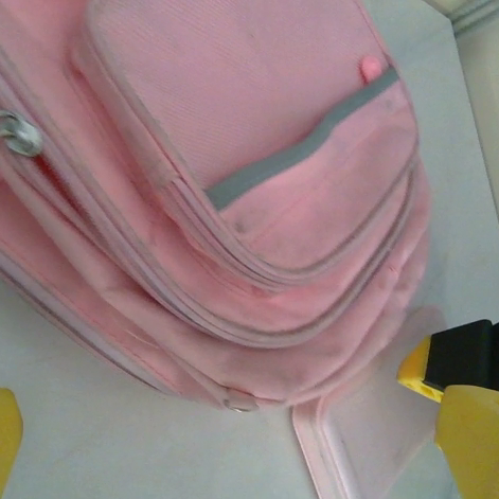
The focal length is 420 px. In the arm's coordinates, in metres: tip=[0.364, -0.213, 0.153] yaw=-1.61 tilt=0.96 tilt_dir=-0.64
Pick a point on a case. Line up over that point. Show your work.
Case: pixel (363, 445)
Where the gripper would land: (47, 394)
Gap right in the image ≈ 0.229 m
Gap up in the image ≈ -0.043 m
Image right, in the arm's axes = (cos(yaw), sin(yaw)) = (cos(-1.61), sin(-1.61)) = (-0.039, -0.999)
Image up, in the arm's axes = (-sin(yaw), cos(yaw)) = (0.999, -0.039)
Move = gap right * image right + gap up * image up = 0.229 * (-0.039, -0.999) + (-0.043) * (0.999, -0.039) = (-0.052, -0.227) m
Target = tip + move = (0.364, -0.213) + (-0.052, -0.227) = (0.312, -0.440) m
Length of the move = sqrt((-0.052)^2 + (-0.227)^2) = 0.233 m
Already lined up (within 0.02 m)? 0.233 >= 0.02, so no
